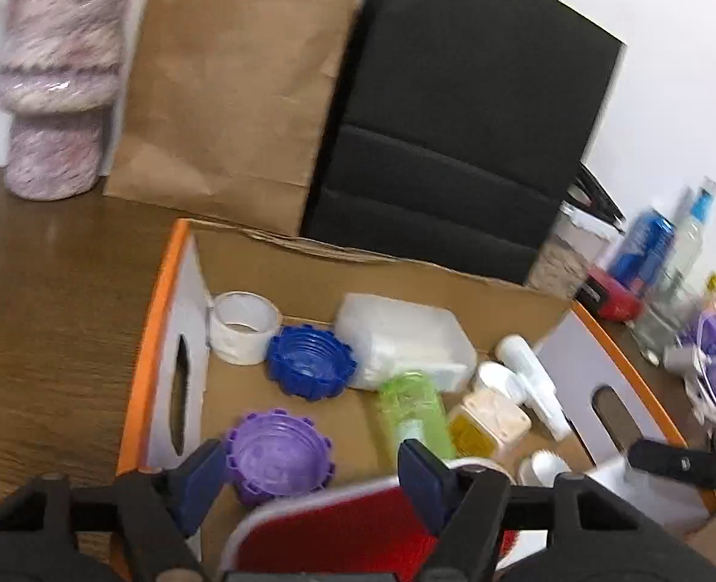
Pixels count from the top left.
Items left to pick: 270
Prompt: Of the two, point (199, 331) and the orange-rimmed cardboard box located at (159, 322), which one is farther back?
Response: Point (199, 331) is more distant.

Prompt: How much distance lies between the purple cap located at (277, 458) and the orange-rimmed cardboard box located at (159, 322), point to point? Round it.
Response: Estimated: 3 inches.

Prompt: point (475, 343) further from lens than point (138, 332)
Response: yes

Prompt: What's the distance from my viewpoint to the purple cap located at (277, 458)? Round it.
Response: It's about 8 inches away.

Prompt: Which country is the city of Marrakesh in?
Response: Marrakesh is in Morocco.

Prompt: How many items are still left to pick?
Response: 270 items

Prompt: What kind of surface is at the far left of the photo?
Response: A dark brown wood-look surface

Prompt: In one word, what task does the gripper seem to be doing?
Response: Sorting

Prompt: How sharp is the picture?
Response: It is somewhat soft and blurry, with little fine detail.

